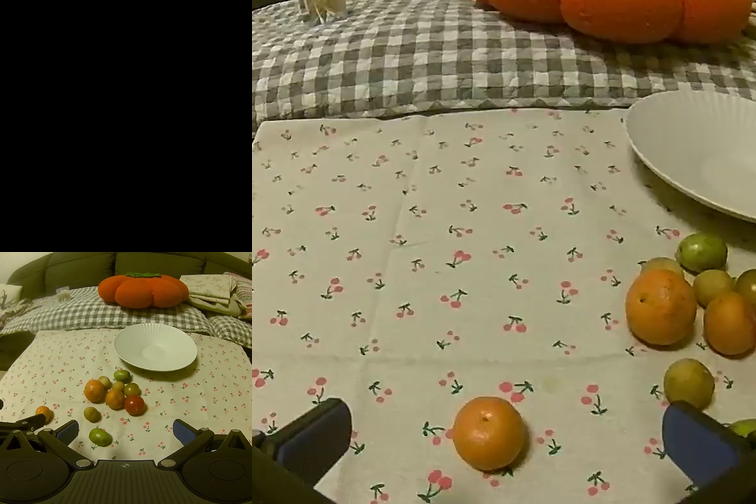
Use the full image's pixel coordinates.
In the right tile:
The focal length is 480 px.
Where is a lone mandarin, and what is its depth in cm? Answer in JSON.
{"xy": [489, 432], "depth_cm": 21.4}
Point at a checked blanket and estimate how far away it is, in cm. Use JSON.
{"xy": [410, 47], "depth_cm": 46.1}
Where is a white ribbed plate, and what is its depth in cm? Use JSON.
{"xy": [744, 158], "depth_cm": 40.2}
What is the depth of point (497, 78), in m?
0.455
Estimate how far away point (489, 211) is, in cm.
36.1
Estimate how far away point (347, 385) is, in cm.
25.6
